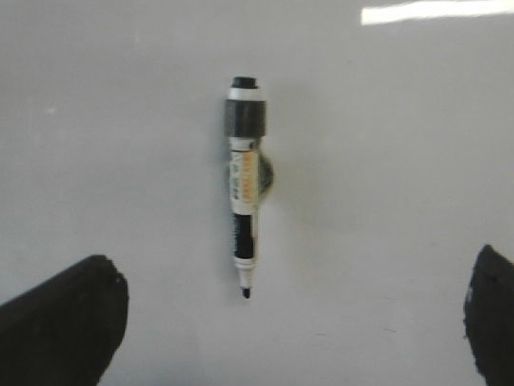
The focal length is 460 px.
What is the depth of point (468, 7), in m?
0.27
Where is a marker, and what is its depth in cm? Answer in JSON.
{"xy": [245, 104], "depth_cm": 26.6}
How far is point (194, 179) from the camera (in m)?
0.31
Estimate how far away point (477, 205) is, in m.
0.30
